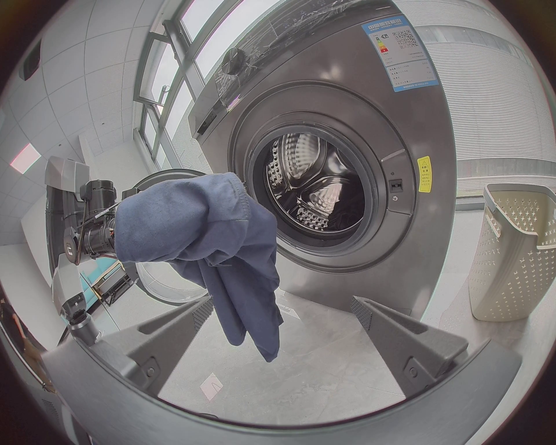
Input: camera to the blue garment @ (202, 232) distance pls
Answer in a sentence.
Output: I'd say 13cm.
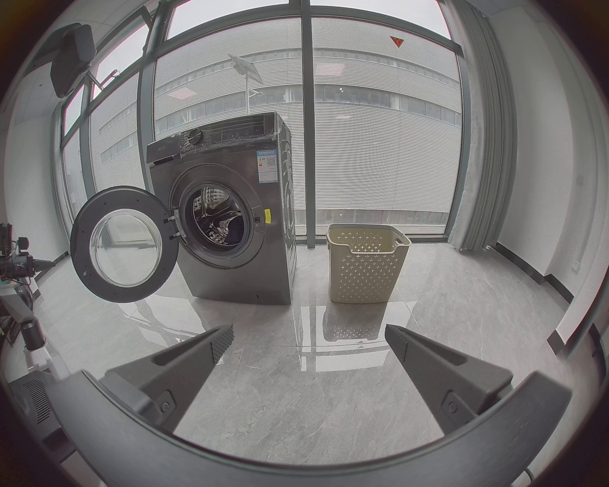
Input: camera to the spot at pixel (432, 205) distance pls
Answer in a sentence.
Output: I'd say 130cm.
